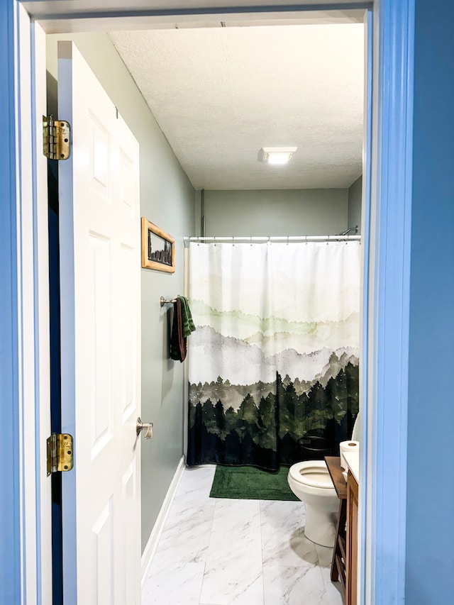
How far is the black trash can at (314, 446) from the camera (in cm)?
333.4
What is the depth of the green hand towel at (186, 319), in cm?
282.8
